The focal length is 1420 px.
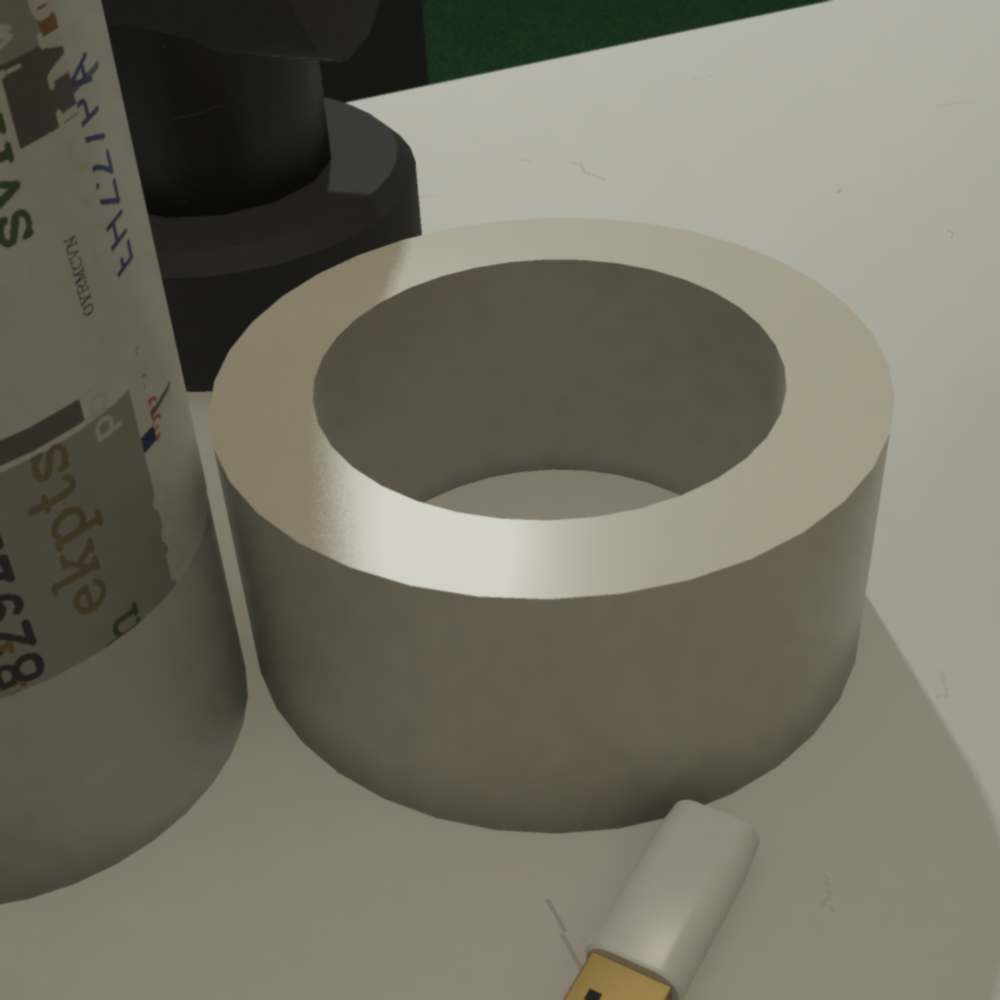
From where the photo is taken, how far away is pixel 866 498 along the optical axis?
209 mm

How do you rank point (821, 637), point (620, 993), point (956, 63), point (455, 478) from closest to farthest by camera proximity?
point (620, 993) < point (821, 637) < point (455, 478) < point (956, 63)

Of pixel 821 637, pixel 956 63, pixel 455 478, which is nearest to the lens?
pixel 821 637

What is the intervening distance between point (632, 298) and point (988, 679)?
0.299 ft

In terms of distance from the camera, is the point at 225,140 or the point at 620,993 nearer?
the point at 620,993

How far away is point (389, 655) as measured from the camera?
201mm

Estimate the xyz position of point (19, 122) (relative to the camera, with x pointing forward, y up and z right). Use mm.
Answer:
(156, 41, -53)

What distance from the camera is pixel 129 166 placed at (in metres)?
0.181

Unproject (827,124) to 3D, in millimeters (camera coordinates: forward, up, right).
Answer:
(415, 110, 96)

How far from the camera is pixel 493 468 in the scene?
287 millimetres

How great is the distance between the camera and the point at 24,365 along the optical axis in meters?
0.167

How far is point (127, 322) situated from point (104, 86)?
1.14 inches

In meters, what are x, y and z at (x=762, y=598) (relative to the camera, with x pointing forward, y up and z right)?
(0.198, -0.014, 0.037)

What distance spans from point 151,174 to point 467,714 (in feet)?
0.519

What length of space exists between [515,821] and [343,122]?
195 mm

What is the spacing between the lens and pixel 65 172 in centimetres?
16.4

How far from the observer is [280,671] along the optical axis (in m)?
0.228

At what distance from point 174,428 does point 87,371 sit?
0.081 feet

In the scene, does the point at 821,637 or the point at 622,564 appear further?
the point at 821,637

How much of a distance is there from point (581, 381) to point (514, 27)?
276.3 centimetres

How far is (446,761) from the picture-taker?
0.211 m

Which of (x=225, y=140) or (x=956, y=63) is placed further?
(x=956, y=63)

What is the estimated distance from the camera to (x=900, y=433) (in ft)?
0.963
